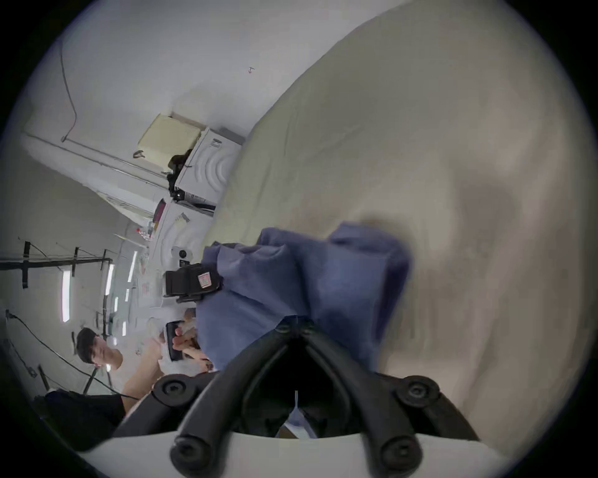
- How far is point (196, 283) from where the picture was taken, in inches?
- About 8.2 inches.
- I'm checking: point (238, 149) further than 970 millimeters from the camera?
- Yes.
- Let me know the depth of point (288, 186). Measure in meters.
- Somewhere near 0.279 meters.
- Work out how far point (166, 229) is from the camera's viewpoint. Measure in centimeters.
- Approximately 93.8 centimeters.
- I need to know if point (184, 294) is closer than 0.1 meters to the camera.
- No.
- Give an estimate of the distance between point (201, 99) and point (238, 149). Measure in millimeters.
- My estimate is 579 millimeters.
